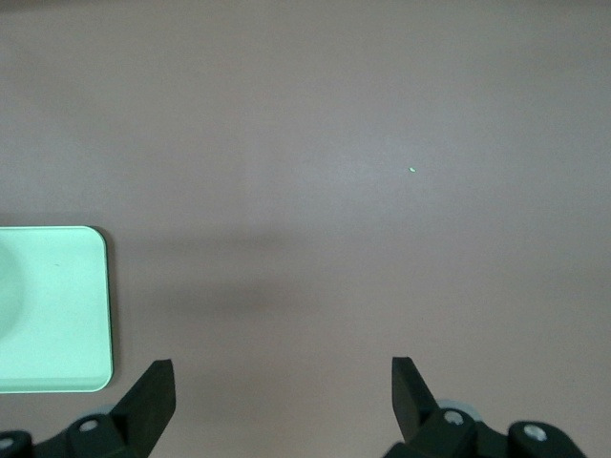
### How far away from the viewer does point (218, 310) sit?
Approximately 584mm

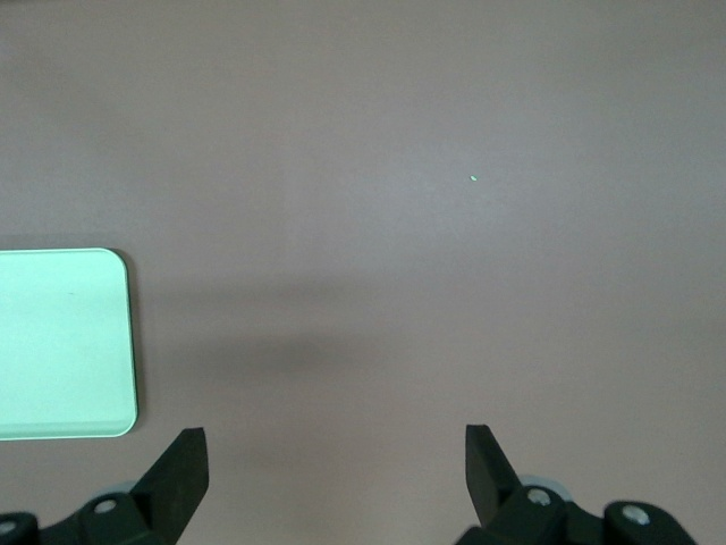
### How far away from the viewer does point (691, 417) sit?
Approximately 617mm

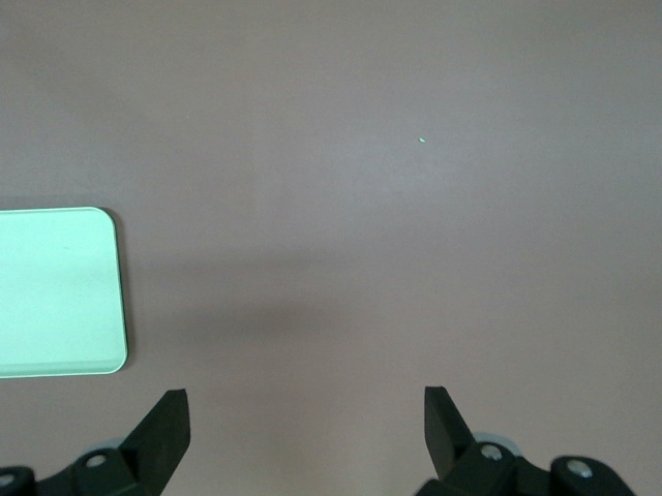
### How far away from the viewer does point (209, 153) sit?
Approximately 602mm

